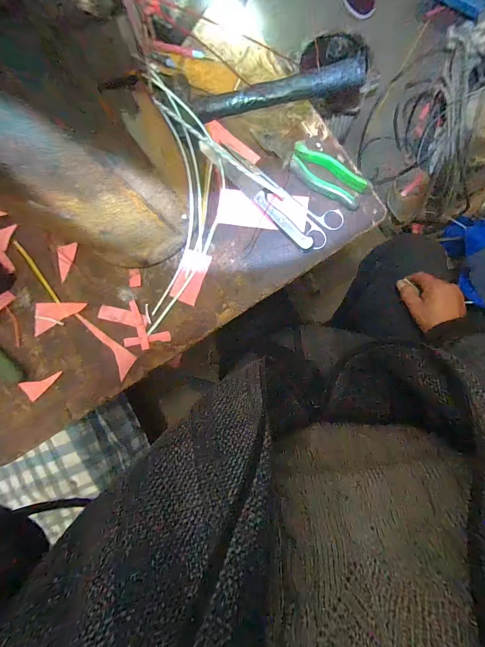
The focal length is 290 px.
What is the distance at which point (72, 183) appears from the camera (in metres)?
0.253

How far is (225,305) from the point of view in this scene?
440 mm

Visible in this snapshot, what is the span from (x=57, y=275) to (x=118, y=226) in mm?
203

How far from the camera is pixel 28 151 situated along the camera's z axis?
20.6 cm

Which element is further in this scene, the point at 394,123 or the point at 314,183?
the point at 394,123

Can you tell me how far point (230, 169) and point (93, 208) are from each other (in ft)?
0.750

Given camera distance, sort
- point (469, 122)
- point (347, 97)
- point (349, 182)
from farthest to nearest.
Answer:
point (347, 97) > point (469, 122) > point (349, 182)

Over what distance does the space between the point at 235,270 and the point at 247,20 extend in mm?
1029

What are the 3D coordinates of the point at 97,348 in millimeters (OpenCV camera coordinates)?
(-228, 36, 476)

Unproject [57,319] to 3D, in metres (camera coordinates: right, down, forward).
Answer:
(-0.288, -0.010, 0.470)

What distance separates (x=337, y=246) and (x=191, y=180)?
235 millimetres

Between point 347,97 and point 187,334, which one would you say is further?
point 347,97

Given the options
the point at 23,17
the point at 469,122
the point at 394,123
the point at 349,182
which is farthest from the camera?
the point at 394,123

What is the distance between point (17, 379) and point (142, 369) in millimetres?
201

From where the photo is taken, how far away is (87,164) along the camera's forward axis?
244mm

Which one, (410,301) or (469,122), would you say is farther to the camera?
(469,122)

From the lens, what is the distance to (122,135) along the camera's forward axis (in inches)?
9.89

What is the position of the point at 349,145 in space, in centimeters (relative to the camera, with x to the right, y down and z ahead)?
(38.6, -64.2, 99.5)

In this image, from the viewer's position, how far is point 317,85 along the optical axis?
40.1 cm

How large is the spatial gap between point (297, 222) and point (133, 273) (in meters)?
0.264

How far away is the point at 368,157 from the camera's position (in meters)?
1.021

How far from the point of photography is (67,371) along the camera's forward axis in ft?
1.572

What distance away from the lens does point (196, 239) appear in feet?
1.433
